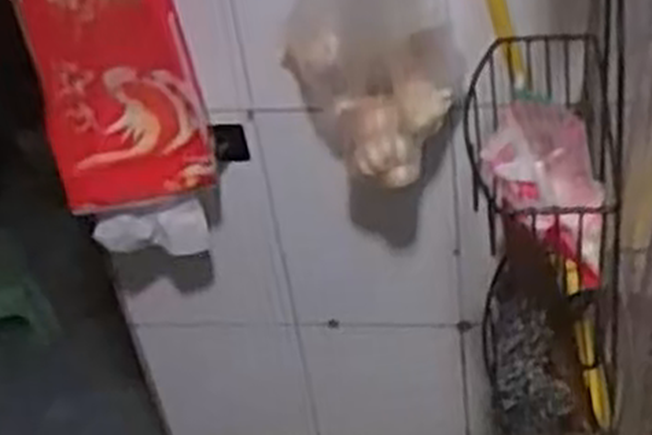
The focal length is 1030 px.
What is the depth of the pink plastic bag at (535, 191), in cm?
70.6
